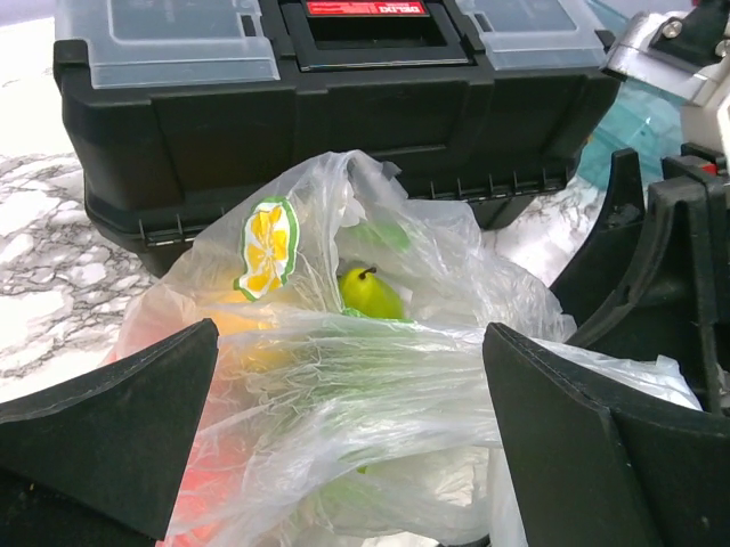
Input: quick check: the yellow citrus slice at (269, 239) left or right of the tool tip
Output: left
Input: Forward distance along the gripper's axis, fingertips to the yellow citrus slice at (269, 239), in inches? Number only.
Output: 2.6
